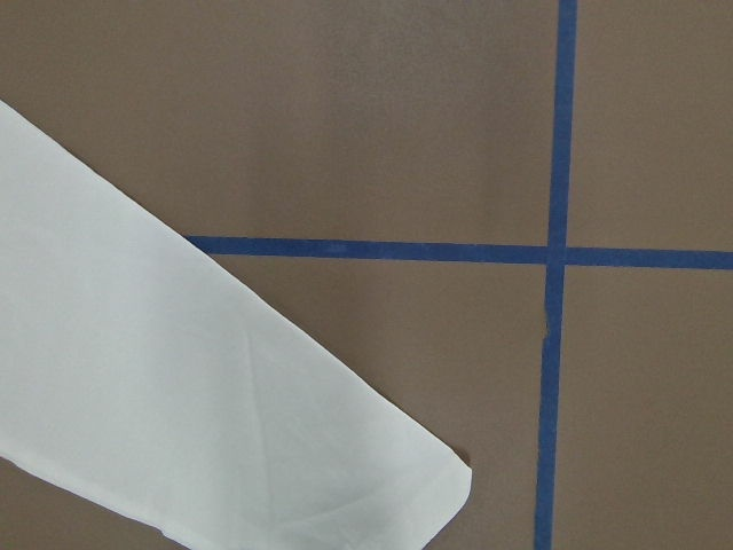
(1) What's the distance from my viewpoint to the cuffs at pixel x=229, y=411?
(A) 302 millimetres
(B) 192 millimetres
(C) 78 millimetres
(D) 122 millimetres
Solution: A
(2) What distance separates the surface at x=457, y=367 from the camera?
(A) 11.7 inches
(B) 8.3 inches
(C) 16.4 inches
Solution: A
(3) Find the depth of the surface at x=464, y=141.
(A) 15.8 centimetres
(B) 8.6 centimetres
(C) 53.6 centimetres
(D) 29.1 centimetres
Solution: D
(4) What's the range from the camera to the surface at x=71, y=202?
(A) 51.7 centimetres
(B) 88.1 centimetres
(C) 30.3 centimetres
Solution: C
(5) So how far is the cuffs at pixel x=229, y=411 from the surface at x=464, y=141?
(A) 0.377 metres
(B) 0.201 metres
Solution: B
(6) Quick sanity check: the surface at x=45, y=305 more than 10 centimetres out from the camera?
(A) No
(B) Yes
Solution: B
